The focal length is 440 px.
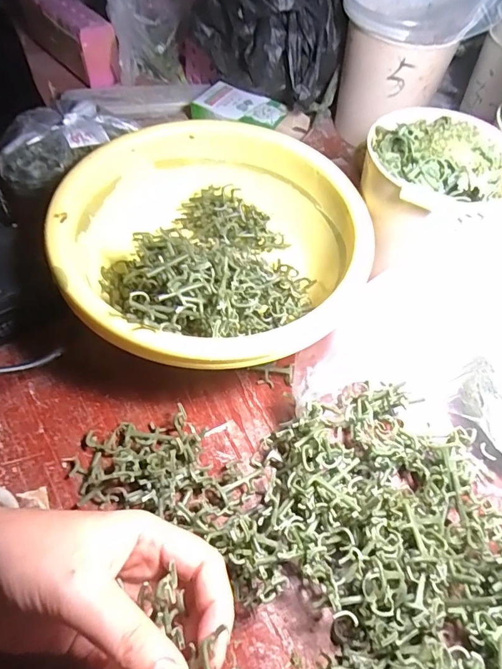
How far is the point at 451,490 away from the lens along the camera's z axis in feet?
0.910

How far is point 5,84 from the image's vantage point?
3.122ft

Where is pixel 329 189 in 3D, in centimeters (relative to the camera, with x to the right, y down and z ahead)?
(6.5, -12.0, 36.8)

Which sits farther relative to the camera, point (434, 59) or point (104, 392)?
point (434, 59)

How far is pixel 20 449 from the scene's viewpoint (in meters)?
0.311

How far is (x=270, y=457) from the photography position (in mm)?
307

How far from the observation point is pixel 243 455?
316 mm

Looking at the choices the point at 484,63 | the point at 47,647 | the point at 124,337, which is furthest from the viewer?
the point at 484,63

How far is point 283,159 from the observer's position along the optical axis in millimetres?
391

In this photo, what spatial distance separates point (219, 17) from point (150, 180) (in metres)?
0.238

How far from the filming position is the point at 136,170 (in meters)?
0.384

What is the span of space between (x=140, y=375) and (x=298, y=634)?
206mm

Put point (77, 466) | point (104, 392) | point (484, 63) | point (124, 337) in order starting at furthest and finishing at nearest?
point (484, 63), point (104, 392), point (77, 466), point (124, 337)

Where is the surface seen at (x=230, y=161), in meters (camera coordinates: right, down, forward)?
(-0.019, -0.157, 0.407)

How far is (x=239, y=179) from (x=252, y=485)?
26.9 centimetres

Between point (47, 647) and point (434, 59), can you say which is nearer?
point (47, 647)

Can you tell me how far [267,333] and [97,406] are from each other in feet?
0.478

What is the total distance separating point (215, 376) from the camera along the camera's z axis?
350mm

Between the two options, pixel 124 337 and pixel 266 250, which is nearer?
pixel 124 337

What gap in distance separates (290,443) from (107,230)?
9.03 inches

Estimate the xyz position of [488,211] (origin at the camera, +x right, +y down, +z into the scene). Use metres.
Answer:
(0.163, -0.084, 0.302)

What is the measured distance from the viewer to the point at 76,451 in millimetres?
312

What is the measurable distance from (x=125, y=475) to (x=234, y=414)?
0.091m
